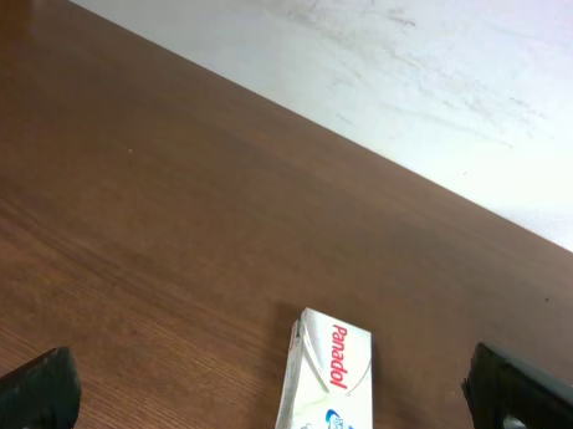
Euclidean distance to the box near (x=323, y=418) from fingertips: 6 inches
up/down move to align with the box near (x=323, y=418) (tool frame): down 5 inches
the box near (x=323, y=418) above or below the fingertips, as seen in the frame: below
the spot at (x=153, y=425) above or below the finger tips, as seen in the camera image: below
